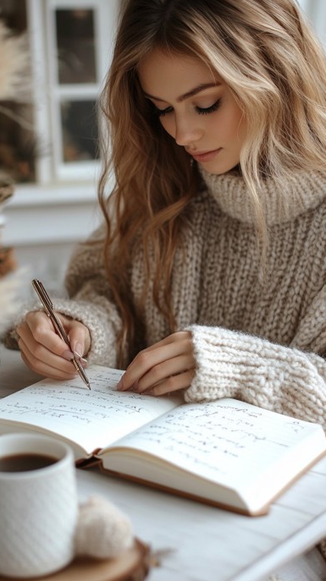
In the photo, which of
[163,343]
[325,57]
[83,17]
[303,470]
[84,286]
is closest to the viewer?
[303,470]

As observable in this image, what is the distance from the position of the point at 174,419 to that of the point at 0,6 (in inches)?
91.8

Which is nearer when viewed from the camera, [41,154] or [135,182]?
[135,182]

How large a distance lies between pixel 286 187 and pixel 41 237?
178cm

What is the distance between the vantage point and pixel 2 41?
2.19ft

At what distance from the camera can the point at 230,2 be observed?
3.69ft

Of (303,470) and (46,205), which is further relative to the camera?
(46,205)

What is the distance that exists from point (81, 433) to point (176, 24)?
61cm

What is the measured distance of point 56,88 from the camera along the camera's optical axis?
9.03 feet

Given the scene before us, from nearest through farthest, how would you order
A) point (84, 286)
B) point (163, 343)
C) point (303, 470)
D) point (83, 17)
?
point (303, 470) → point (163, 343) → point (84, 286) → point (83, 17)

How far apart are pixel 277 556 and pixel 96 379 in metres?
0.47

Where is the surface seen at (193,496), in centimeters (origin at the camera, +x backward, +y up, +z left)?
(-78, -21, -3)

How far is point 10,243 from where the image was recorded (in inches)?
110

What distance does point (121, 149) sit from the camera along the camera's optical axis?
54.2 inches

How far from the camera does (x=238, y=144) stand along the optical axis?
47.5 inches

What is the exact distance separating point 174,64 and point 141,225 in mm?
345

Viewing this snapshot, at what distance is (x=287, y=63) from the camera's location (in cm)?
118

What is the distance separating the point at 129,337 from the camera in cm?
136

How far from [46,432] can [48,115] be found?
206 cm

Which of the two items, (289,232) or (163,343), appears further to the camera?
(289,232)

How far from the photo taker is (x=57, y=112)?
2773 mm

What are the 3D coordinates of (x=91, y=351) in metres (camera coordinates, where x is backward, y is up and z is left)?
(-1.20, -0.09, 0.11)

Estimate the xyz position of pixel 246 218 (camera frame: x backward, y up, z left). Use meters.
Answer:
(-1.30, 0.12, -0.14)
